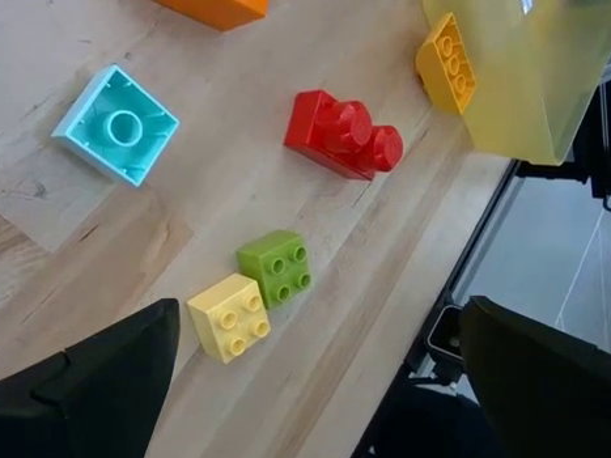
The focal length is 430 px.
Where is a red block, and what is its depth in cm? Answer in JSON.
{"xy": [342, 134], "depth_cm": 21.8}
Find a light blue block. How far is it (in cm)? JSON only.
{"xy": [117, 124], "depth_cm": 15.7}
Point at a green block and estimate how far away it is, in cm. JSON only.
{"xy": [276, 267], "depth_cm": 22.1}
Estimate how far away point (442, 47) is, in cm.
28.3
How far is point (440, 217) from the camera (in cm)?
36.4
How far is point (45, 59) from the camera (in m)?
0.154
